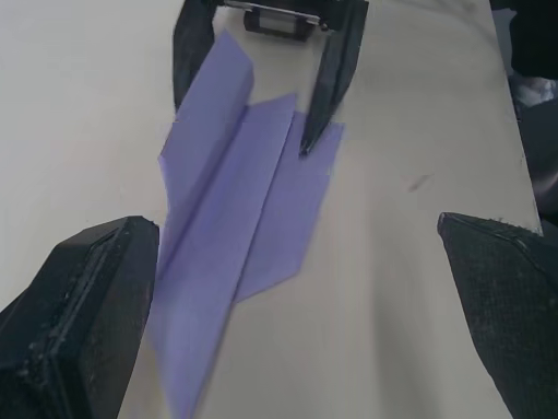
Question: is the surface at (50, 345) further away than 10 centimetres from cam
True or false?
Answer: False

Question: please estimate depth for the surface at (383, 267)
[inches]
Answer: 6.4

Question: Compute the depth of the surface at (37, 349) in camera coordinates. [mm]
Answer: 56

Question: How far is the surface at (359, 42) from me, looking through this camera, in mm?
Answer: 186

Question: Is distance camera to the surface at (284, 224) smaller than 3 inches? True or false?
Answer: False

